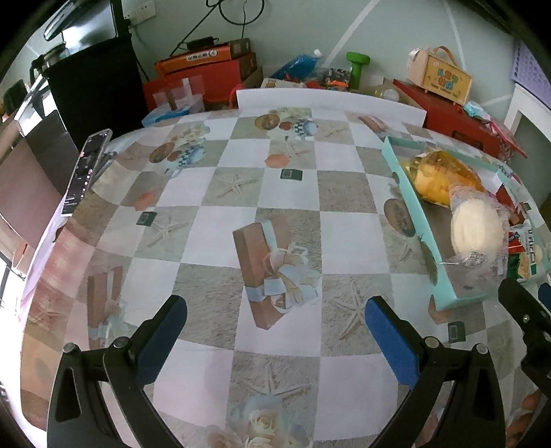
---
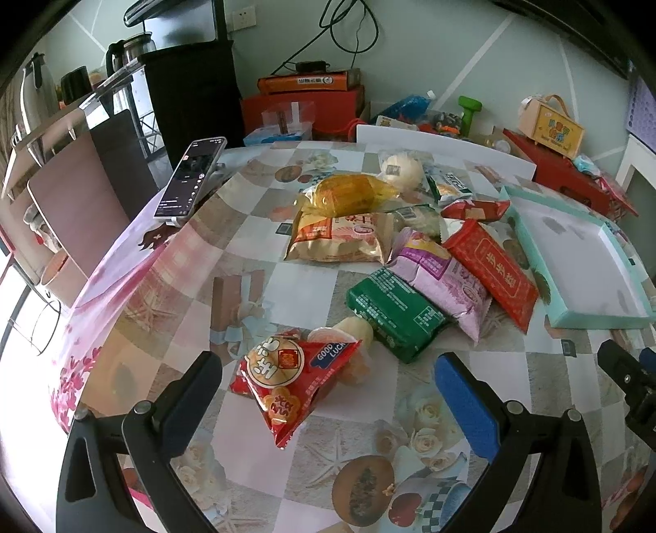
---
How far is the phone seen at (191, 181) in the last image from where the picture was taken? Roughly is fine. The phone seen at (191, 181) in the last image appears at a camera distance of 32 cm.
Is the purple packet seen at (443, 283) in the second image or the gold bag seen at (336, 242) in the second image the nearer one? Of the purple packet seen at (443, 283) in the second image and the gold bag seen at (336, 242) in the second image, nearest the camera position is the purple packet.
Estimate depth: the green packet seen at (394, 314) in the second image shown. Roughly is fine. The green packet seen at (394, 314) in the second image shown appears at a camera distance of 18 cm.
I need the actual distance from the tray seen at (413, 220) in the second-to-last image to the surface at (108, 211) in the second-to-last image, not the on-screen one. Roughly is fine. From the tray seen at (413, 220) in the second-to-last image to the surface at (108, 211) in the second-to-last image it is 36 cm.
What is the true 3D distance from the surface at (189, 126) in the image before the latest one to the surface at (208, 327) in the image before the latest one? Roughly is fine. In the real scene, the surface at (189, 126) in the image before the latest one and the surface at (208, 327) in the image before the latest one are separated by 33 cm, point to point.
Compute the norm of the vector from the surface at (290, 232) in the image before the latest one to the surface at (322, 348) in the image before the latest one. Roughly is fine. The real-world distance between the surface at (290, 232) in the image before the latest one and the surface at (322, 348) in the image before the latest one is approximately 10 cm.
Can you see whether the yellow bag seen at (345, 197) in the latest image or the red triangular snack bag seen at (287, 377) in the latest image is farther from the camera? Checking the yellow bag seen at (345, 197) in the latest image against the red triangular snack bag seen at (287, 377) in the latest image, the farther from the camera turns out to be the yellow bag.
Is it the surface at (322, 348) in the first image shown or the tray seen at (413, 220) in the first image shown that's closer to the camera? When the surface at (322, 348) in the first image shown and the tray seen at (413, 220) in the first image shown are compared by distance to the camera, the closer is the surface at (322, 348) in the first image shown.
